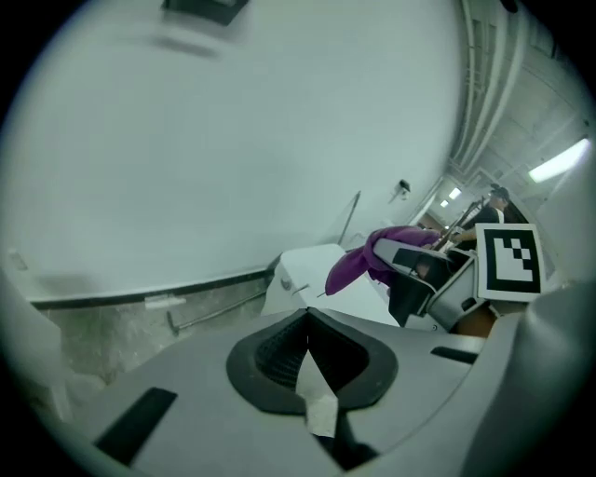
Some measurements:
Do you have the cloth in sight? yes
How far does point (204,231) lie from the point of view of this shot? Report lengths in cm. 47.1
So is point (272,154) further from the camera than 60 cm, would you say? no
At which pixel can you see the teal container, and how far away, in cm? not visible
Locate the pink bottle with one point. not in this picture
